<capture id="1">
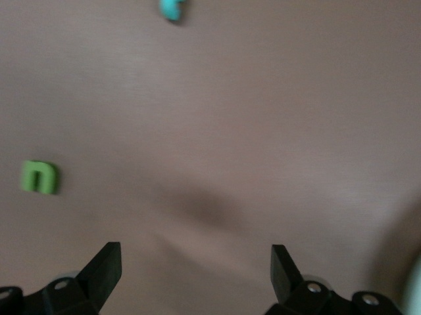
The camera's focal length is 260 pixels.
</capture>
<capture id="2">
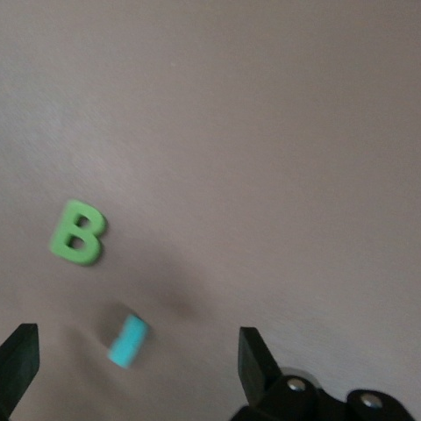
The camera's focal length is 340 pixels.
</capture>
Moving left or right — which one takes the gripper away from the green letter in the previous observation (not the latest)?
right
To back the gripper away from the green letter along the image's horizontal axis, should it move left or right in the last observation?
right
